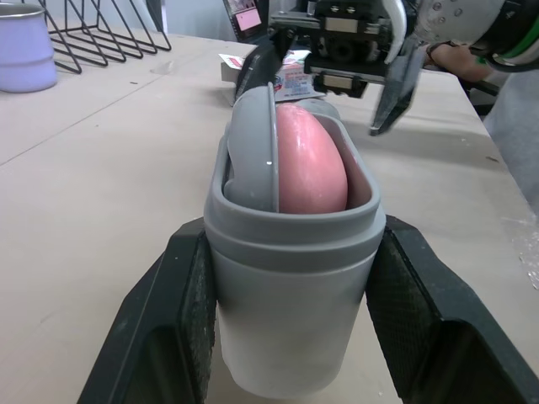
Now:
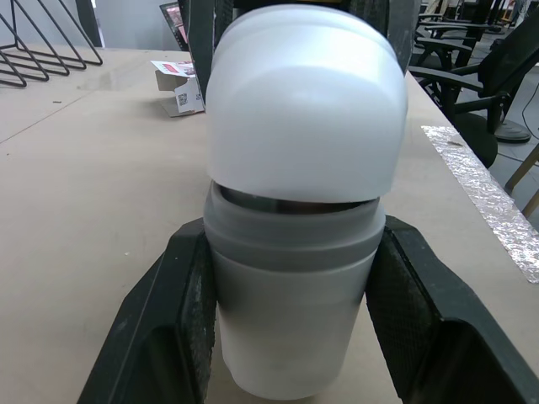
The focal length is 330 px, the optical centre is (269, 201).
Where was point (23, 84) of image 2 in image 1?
[105, 64]
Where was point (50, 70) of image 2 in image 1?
[127, 52]
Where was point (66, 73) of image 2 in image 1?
[141, 56]
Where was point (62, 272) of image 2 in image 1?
[143, 225]
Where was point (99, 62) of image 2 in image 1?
[168, 48]
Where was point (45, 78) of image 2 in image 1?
[123, 60]
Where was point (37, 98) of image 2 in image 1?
[116, 78]
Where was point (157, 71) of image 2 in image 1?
[222, 63]
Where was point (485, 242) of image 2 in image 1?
[501, 252]
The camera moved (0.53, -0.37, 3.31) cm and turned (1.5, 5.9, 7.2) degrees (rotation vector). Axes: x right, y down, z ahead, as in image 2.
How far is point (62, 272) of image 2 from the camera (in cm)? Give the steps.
In image 1: (143, 225)
Lens distortion: small
With the camera's turn undone = (143, 225) rotated by (-1.5, -5.9, -7.2) degrees = (107, 254)
Parallax in x = 107 − 62 = 45 px
Pixels from centre = 107 − 269 = -162 px
Depth = (focal length × move right − pixels from centre × move ahead) / parallax = (330 × 0.53 − (-162) × 3.31) / 45 = (174.9 − (-536.22)) / 45 = 711.12 / 45 = 15.8 cm
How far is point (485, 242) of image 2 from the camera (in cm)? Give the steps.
In image 1: (501, 252)
Lens distortion: small
With the camera's turn undone = (501, 252) rotated by (-1.5, -5.9, -7.2) degrees = (459, 232)
Parallax in x = 459 − 485 = -26 px
Pixels from centre = 459 − 269 = 190 px
Depth = (focal length × move right − pixels from centre × move ahead) / parallax = (330 × 0.53 − 190 × 3.31) / (-26) = (174.9 − 628.9) / (-26) = -454 / (-26) = 17.5 cm
